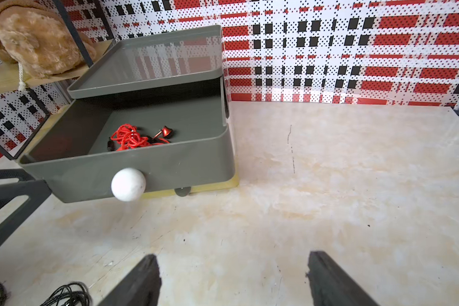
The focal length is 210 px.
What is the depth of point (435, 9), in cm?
41.5
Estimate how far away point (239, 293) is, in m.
0.277
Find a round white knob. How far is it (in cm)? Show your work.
Location: (128, 184)
Endpoints: (128, 168), (128, 201)
Apparent span = 201 - 168 = 33 px
True span ≈ 2.8 cm
Depth = focal length * true span / apparent span = 210 * 2.8 / 33 = 17.8 cm
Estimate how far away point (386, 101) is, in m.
0.541
